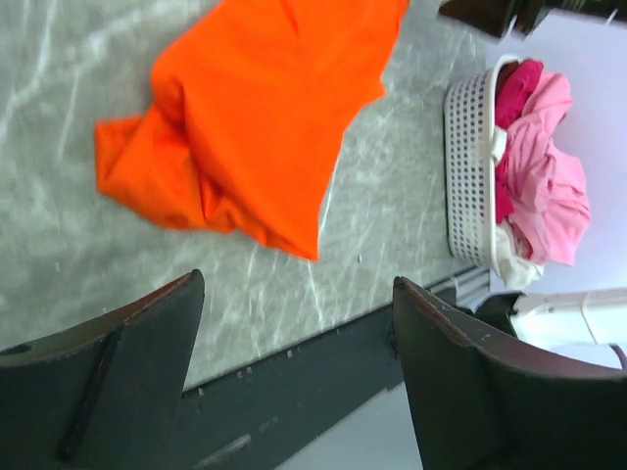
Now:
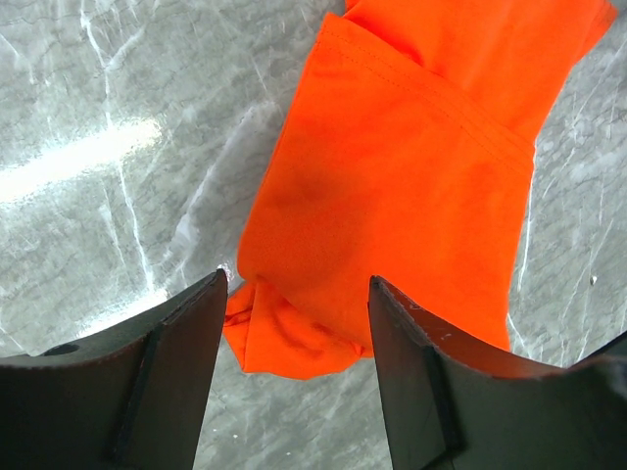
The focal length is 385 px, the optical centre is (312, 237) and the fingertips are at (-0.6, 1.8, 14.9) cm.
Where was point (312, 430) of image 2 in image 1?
[136, 293]
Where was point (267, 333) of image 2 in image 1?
[143, 157]
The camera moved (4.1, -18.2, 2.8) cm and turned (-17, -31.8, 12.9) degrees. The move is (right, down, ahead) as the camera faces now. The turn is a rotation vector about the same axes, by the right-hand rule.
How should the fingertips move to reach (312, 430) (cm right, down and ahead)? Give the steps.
Match in image 1: (136, 293)
Lens distortion: small
Corrected for the turn = (136, 293) rotated by (17, 31.8, -12.9) degrees = (364, 187)
Shift in y = 187 − 430 = -243 px
Pixels from centre = 187 − 237 = -50 px
Depth = (focal length × move down − pixels from centre × move ahead) ÷ shift = (385 × (-18.2) − (-50) × 2.8) ÷ (-243) = (-7007 − (-140)) ÷ (-243) = -6867 ÷ (-243) = 28.3 cm
Right of the camera = (x − centre x) × depth ÷ focal length = (312 − 312) × 28.3 ÷ 385 = 0.0 cm
Down from the camera = (y − centre y) × depth ÷ focal length = (430 − 237) × 28.3 ÷ 385 = 14.2 cm
Offset = (right, down, depth) − fingertips = (0.0, 14.2, 28.3) − (-0.6, 1.8, 14.9) = (0.6, 12.4, 13.4) cm
Between the fingers? no
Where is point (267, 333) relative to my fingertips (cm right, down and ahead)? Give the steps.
Match in image 1: (143, 157)
Lens distortion: small
Corrected for the turn = (143, 157) rotated by (17, 31.8, -12.9) degrees = (335, 56)
Shift in y = 56 − 333 = -277 px
Pixels from centre = 56 − 237 = -181 px
Depth = (focal length × move down − pixels from centre × move ahead) ÷ shift = (385 × (-18.2) − (-181) × 2.8) ÷ (-277) = (-7007 − (-506.8)) ÷ (-277) = -6500.2 ÷ (-277) = 23.5 cm
Right of the camera = (x − centre x) × depth ÷ focal length = (267 − 312) × 23.5 ÷ 385 = -2.7 cm
Down from the camera = (y − centre y) × depth ÷ focal length = (333 − 237) × 23.5 ÷ 385 = 5.9 cm
Offset = (right, down, depth) − fingertips = (-2.7, 5.9, 23.5) − (-0.6, 1.8, 14.9) = (-2.1, 4.1, 8.6) cm
Between the fingers? no
